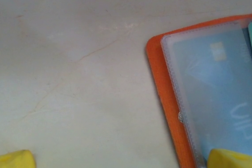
To have my jaws aim straight at the pale card at pixel (222, 98), which way in my camera view: up or down?
Answer:
Up
How far forward must the end effector still travel before its fingertips draw level with the pale card at pixel (222, 98)? A rough figure will do. Say it as you would aloud.
Answer:
Two centimetres
need to line the fingers up with the pale card at pixel (222, 98), which way, left or right?
Answer:
Right
